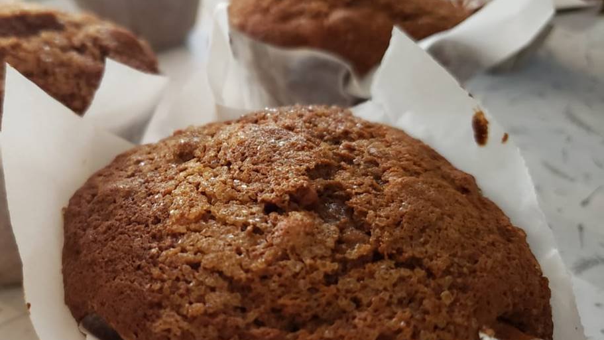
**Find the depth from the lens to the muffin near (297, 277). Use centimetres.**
Somewhere near 13.4cm.

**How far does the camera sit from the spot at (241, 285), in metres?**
About 0.134m from the camera.

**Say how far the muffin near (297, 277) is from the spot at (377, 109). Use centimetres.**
They're about 5.5cm apart.

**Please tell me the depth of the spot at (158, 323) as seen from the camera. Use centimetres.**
Maybe 13.3cm.

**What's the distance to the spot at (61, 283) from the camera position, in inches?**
5.9in, roughly.

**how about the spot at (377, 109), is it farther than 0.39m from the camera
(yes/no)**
No

